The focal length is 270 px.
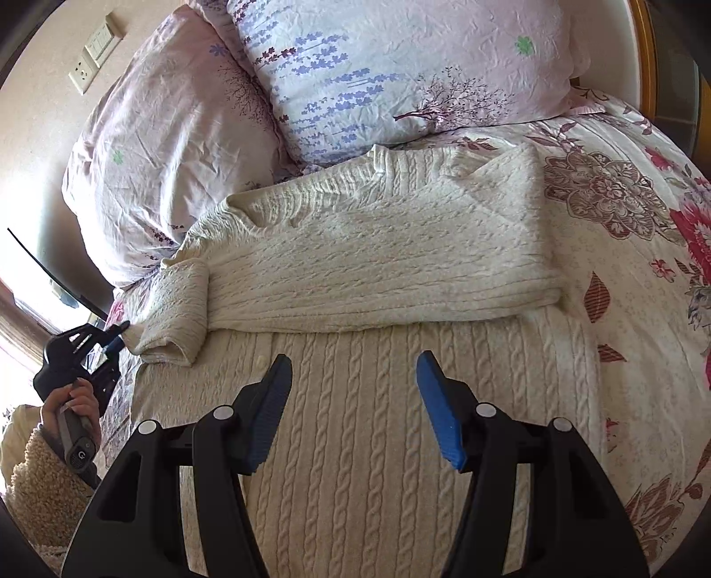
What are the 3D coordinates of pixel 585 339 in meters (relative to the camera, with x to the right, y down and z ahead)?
(0.127, 0.028, 0.109)

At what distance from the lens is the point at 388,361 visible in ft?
0.528

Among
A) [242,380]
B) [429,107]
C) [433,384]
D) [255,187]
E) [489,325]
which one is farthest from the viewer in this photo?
[255,187]

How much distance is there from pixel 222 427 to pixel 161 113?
0.354m

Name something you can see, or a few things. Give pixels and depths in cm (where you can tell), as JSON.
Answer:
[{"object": "sleeve cuff", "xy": [176, 311], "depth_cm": 23.8}, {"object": "floral bedspread", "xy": [645, 276]}, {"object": "cream cable-knit sweater", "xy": [369, 267]}]

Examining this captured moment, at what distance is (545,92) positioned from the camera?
0.191m

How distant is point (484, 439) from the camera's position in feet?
0.206

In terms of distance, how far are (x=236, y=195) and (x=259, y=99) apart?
0.429 ft

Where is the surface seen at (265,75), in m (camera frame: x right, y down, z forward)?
(-0.104, -0.250, 0.236)

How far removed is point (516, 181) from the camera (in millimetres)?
168

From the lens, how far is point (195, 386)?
0.689 feet

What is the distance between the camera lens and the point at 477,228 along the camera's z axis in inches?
6.78

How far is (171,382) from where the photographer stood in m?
0.225

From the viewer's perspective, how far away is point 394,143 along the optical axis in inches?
11.60

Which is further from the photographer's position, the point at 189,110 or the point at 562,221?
the point at 189,110

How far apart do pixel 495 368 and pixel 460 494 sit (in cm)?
7.1

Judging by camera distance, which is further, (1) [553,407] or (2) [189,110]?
(2) [189,110]

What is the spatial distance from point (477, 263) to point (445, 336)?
0.160 feet
